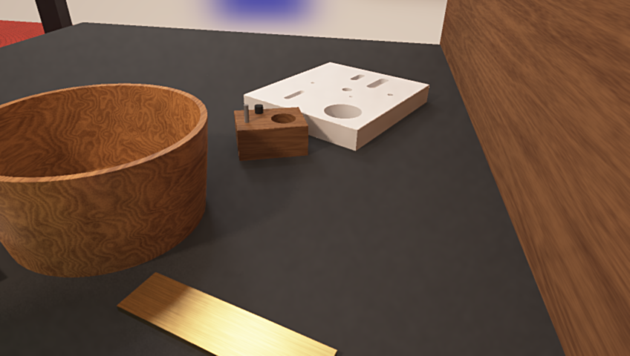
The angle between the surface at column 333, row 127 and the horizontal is 90°.
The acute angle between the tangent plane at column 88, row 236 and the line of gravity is 7°.
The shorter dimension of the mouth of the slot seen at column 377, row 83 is 0.012 m.
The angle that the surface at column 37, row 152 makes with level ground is 83°.
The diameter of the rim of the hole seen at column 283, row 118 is 0.024 m.
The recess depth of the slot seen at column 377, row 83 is 0.006 m.
